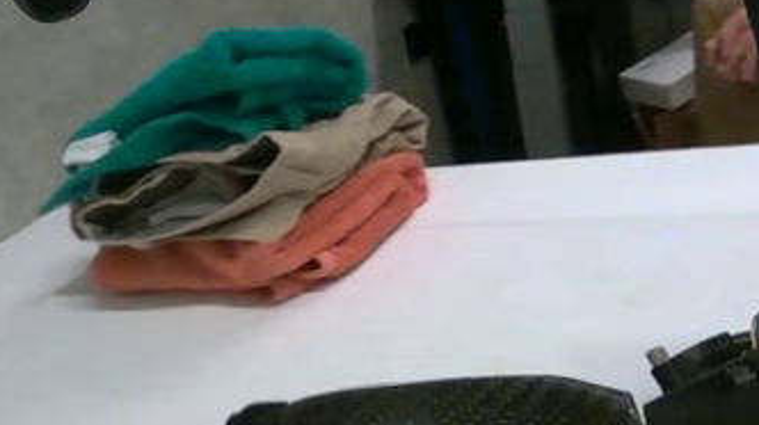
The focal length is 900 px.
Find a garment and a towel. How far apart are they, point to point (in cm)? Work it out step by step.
Garment: pixel (243, 193), depth ≈ 60.1 cm
Towel: pixel (344, 227), depth ≈ 63.2 cm
Offset across the image ≈ 6.9 cm
Depth offset = 63.2 - 60.1 = 3.1 cm
Distance = √(offset across the image² + depth offset²) = √(6.9² + 3.1²) = 7.6 cm
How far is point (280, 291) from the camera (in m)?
0.616
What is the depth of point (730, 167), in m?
0.664
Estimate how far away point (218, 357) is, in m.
0.567
